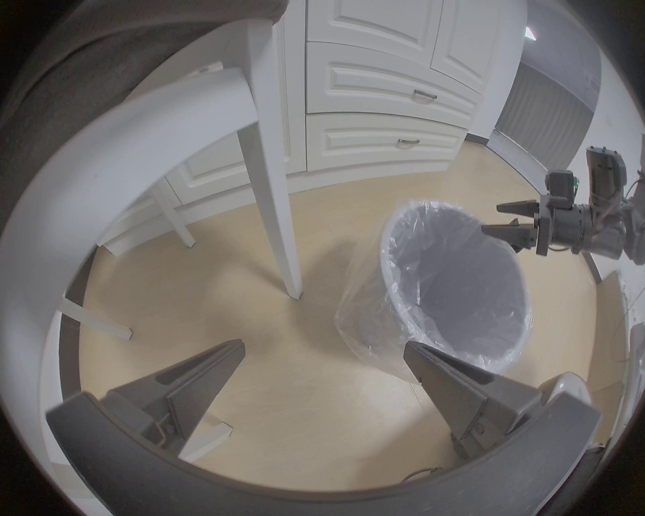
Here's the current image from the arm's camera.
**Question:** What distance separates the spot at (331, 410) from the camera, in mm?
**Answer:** 268 mm.

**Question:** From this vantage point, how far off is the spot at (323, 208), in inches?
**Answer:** 21.8 in.

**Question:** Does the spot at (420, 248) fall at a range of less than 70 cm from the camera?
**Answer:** Yep.

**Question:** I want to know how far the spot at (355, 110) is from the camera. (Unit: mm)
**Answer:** 398 mm.

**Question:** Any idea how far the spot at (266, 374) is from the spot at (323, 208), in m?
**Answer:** 0.485 m.

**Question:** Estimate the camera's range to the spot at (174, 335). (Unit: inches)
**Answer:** 12.5 in.

